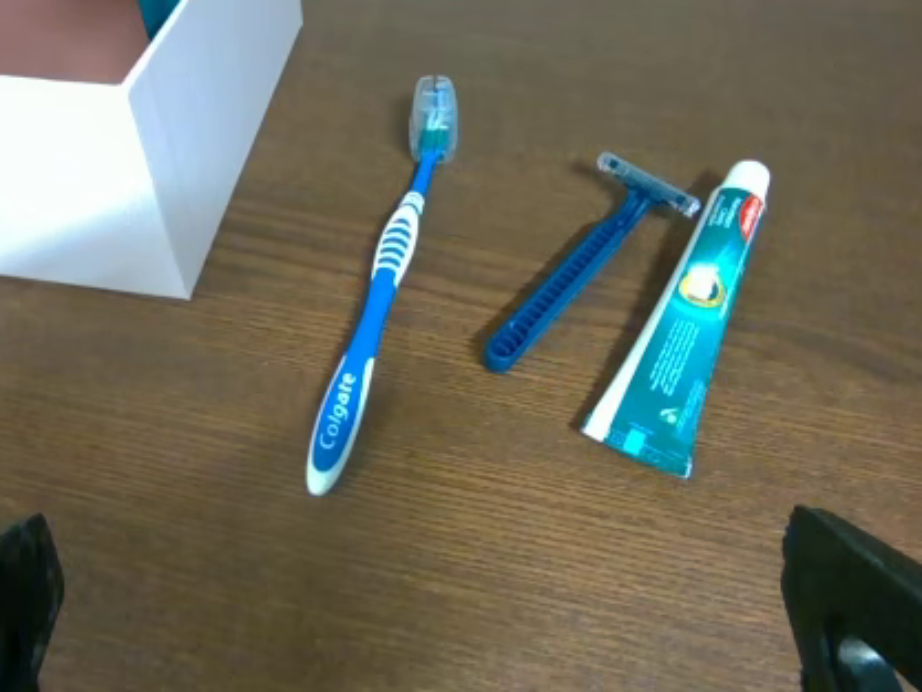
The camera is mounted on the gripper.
Query: Going by the picture, should the blue-and-white toothpaste tube be shifted right or left to make it more off-centre?
Result: right
Query: To look directly at the blue-and-white toothpaste tube, should a person sharing the camera's viewpoint turn right or left?
Result: right
